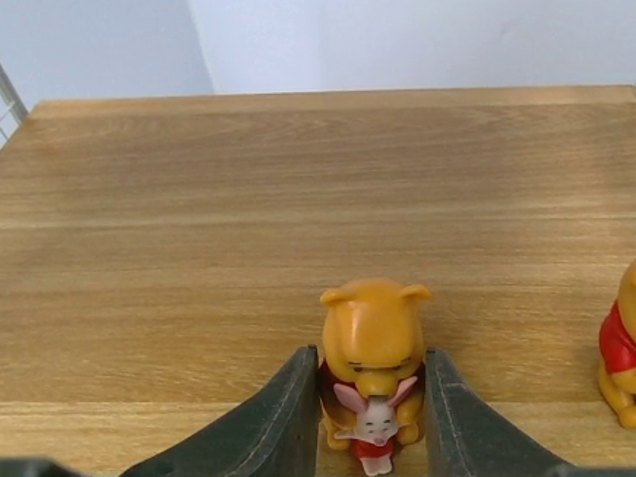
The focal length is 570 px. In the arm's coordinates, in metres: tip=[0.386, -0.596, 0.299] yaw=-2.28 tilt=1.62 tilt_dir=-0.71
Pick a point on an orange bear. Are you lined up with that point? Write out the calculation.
Orange bear: at (373, 331)
Where the gripper would land if lowered straight down: (374, 363)
Error right in the picture ≈ 0.001 m
Error up in the picture ≈ -0.010 m (measured parallel to the ground, though from here the point appears above the landing spot)
Picture right, in the arm's axes = (cos(yaw), sin(yaw)) = (cos(-2.28), sin(-2.28)) = (-0.651, -0.759)
Picture up, in the arm's axes = (-sin(yaw), cos(yaw)) = (0.759, -0.651)
Move = error right * picture right + error up * picture up = 0.001 * (-0.651, -0.759) + (-0.010) * (0.759, -0.651) = (-0.008, 0.006) m
New position = tip + move = (0.386, -0.596) + (-0.008, 0.006) = (0.378, -0.590) m
Distance to move = sqrt((-0.008)^2 + 0.006^2) = 0.010 m
Lined up (within 0.02 m)? 0.010 < 0.02, so yes
